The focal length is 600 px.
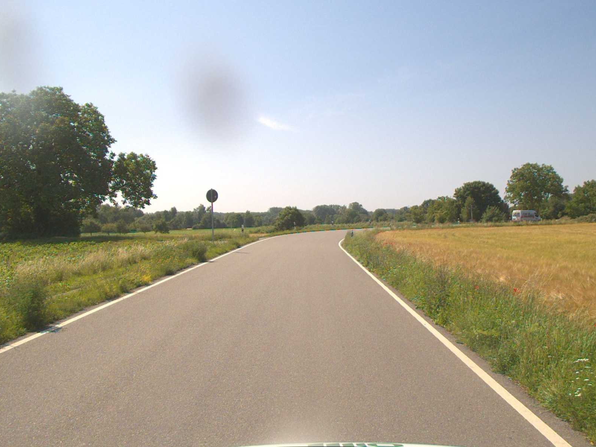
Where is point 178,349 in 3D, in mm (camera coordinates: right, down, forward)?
(-1448, 1456, 7366)

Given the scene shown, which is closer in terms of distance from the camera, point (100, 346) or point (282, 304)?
point (100, 346)

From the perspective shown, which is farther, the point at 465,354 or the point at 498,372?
the point at 465,354

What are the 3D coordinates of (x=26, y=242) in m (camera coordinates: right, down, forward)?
(-23.63, 1.59, 53.42)

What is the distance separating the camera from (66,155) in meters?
57.1

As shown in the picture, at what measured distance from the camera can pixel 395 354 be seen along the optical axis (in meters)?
7.05

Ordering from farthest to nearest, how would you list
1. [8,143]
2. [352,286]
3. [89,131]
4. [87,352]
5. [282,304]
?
[89,131], [8,143], [352,286], [282,304], [87,352]

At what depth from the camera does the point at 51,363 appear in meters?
6.65

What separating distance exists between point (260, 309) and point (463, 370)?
484 centimetres

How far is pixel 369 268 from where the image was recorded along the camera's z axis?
19.5 metres

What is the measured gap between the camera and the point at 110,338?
8.01 metres

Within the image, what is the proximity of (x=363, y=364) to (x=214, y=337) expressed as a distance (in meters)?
2.22

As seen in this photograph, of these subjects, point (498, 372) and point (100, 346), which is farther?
point (100, 346)

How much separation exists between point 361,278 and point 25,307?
9.51m

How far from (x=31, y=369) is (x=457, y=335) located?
17.3ft

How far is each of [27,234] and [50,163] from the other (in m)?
9.03

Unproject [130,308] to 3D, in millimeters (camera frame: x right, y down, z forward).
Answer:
(-2878, 1399, 10469)

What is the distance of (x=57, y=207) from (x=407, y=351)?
60.8 m

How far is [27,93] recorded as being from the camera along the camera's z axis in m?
61.9

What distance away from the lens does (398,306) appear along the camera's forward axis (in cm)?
1099

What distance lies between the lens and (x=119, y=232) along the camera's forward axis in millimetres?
54967

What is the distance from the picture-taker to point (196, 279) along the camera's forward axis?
15.4 m

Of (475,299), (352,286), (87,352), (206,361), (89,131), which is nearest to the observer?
(206,361)
